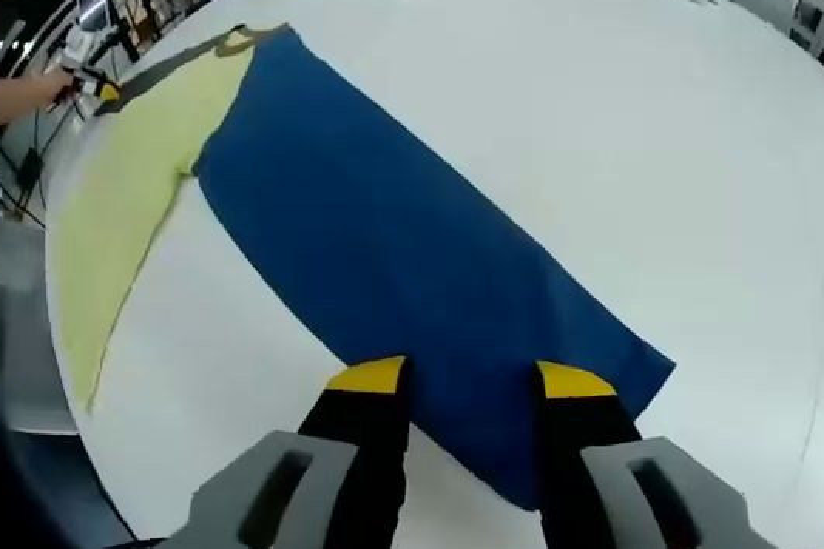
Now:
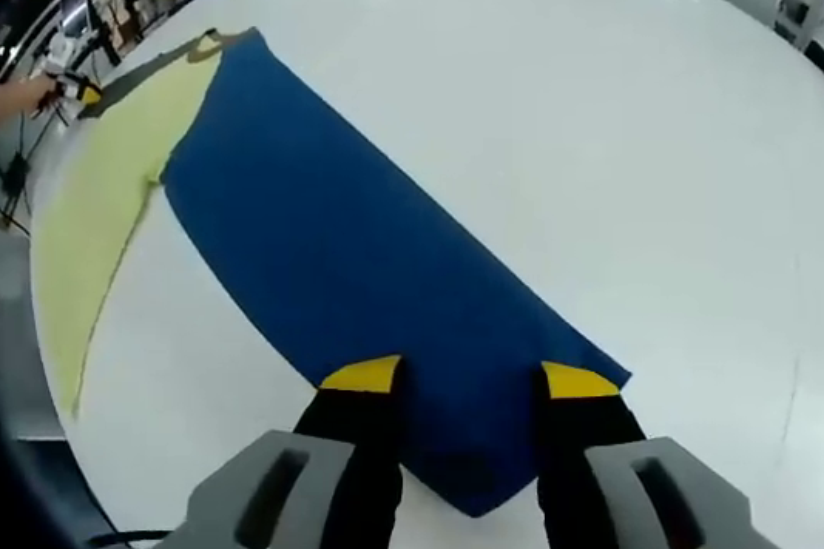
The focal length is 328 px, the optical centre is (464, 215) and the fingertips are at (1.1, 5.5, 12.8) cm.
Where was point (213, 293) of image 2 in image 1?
[250, 285]
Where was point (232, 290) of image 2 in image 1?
[271, 282]
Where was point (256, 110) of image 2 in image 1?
[295, 104]
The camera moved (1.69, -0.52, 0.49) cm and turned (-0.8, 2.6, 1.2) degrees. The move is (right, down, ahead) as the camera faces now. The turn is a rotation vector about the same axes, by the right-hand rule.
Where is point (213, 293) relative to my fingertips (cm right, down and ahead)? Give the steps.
Same point in image 1: (250, 285)
Lens distortion: too large to triangulate
Depth by eye ~ 13.3 cm
Right of the camera ~ -13.4 cm
Down from the camera ~ 4.1 cm
Offset = (right, down, depth) - fingertips = (-13.4, 4.1, 13.3) - (1.1, 5.5, 12.8) = (-14.5, -1.4, 0.5) cm
Between the fingers? no
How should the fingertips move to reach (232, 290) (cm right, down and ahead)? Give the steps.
Same point in image 1: (271, 282)
Lens distortion: too large to triangulate
Depth by eye ~ 13.3 cm
Right of the camera ~ -11.8 cm
Down from the camera ~ 3.8 cm
Offset = (right, down, depth) - fingertips = (-11.8, 3.8, 13.3) - (1.1, 5.5, 12.8) = (-12.9, -1.7, 0.5) cm
Between the fingers? no
